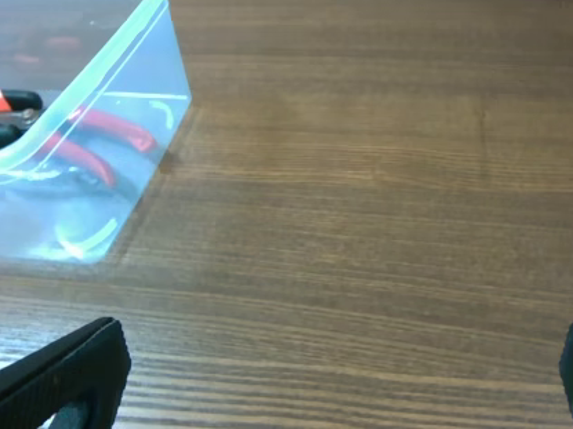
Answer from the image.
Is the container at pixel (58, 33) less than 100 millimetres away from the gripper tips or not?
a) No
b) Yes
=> a)
